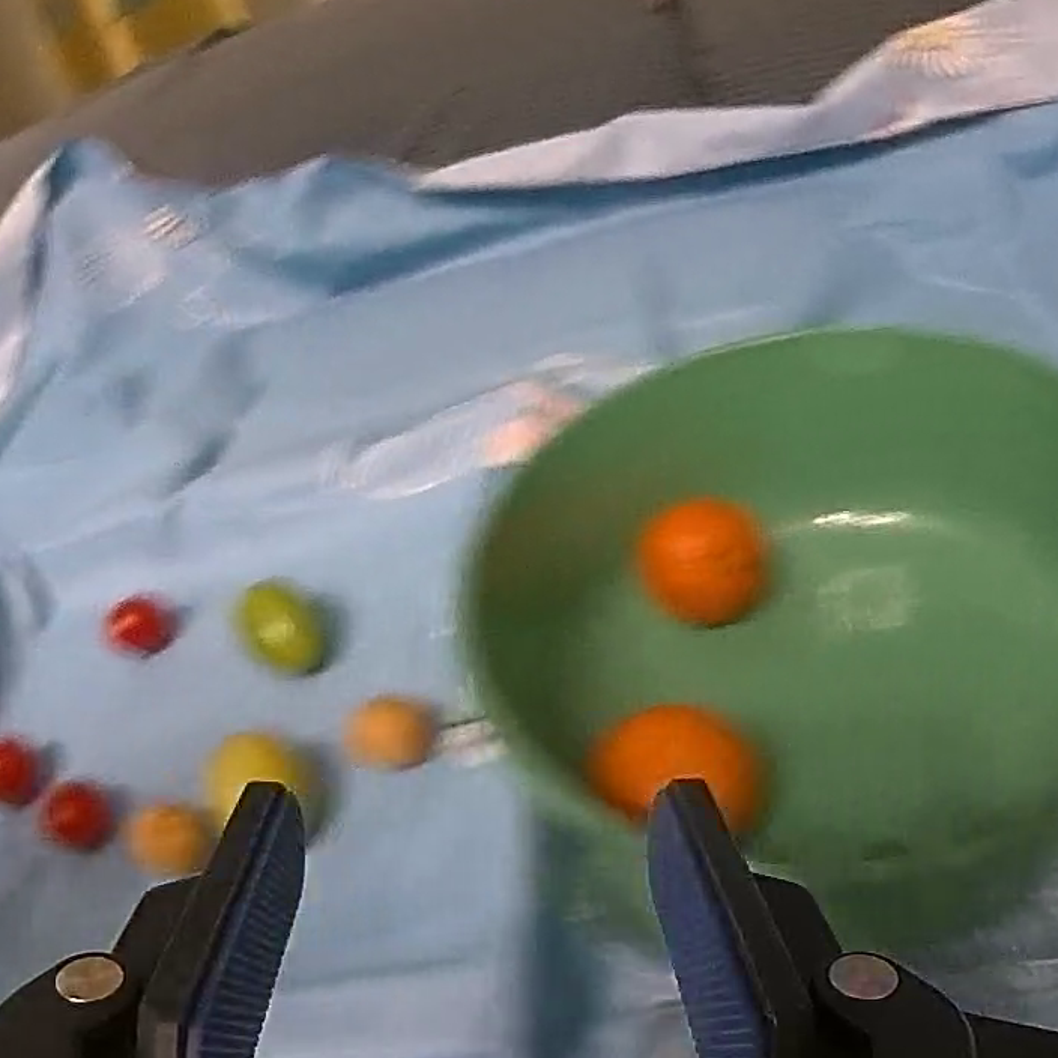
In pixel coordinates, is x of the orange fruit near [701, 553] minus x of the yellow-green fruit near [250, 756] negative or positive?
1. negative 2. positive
2.

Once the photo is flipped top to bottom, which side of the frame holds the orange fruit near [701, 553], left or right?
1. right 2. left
1.

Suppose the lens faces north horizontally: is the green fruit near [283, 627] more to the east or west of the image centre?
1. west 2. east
1.

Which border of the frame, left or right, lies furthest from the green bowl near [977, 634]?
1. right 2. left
2.

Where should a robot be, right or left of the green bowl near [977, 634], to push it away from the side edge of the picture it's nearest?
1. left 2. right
2.

